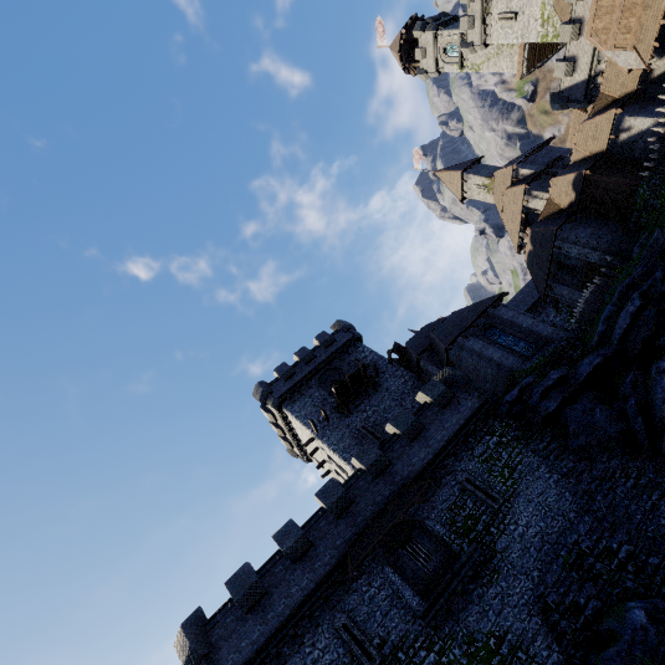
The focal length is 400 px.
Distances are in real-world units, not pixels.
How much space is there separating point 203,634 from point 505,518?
15.6m

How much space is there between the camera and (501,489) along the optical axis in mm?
20123

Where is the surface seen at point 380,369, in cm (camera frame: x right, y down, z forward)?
(447, 343, 3543)

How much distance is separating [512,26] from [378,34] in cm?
2765

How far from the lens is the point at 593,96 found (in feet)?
134

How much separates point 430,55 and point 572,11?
82.4 ft

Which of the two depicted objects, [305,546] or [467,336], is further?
[467,336]

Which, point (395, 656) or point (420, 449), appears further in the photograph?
point (420, 449)

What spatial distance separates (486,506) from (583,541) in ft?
14.6

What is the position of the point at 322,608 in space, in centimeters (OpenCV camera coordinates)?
(-43, 1316, 1824)

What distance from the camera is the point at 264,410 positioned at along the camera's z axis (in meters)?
37.5

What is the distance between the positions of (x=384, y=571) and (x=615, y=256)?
84.6 feet

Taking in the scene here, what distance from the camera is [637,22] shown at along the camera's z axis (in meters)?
24.6

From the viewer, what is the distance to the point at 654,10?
2340 centimetres

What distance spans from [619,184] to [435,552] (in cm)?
2743

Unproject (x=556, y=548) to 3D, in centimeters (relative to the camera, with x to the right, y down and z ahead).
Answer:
(1059, 1022, 1756)

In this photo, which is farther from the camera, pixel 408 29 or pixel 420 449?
pixel 408 29

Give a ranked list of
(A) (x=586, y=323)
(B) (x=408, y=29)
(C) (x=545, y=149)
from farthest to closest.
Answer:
(B) (x=408, y=29)
(C) (x=545, y=149)
(A) (x=586, y=323)

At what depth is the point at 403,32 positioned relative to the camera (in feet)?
203

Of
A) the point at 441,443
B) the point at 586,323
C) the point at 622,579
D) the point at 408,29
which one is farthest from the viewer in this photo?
the point at 408,29

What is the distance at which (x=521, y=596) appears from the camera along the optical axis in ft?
54.4

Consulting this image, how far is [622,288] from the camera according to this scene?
70.9 feet

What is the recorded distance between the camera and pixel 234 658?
1738 centimetres
